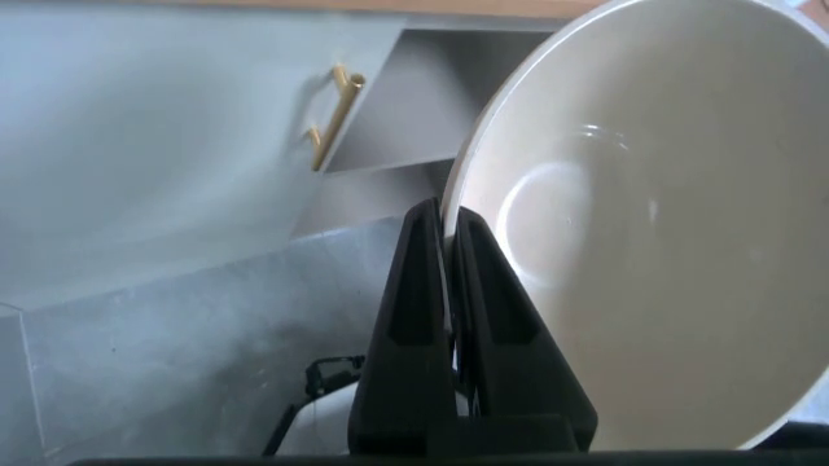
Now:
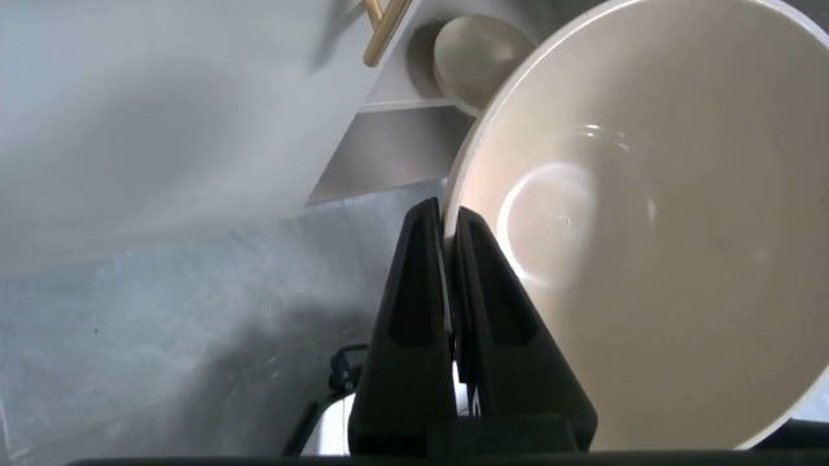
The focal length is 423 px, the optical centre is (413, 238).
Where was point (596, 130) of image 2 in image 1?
moved
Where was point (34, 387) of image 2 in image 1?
[63, 397]
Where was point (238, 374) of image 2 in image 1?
[232, 385]
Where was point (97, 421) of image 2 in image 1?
[114, 425]
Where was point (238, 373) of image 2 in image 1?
[232, 384]
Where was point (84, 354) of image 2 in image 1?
[104, 369]
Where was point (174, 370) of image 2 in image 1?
[178, 382]
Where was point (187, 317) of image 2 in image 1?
[189, 337]
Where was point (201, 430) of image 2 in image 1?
[200, 433]
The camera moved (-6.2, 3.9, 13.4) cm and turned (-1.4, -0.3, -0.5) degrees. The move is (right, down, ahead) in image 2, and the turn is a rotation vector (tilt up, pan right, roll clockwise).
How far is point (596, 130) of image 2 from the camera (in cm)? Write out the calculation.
Match in image 1: it moved, so can't triangulate
Depth ~ 15.8 cm
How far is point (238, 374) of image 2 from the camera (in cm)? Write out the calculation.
Match in image 1: (232, 385)
Lens distortion: small
With the camera's turn undone = (232, 385) rotated by (1.4, 0.3, 0.5) degrees = (235, 372)
Shift in x = 235 - 238 = -3 px, too small to triangulate
Depth ~ 69.7 cm
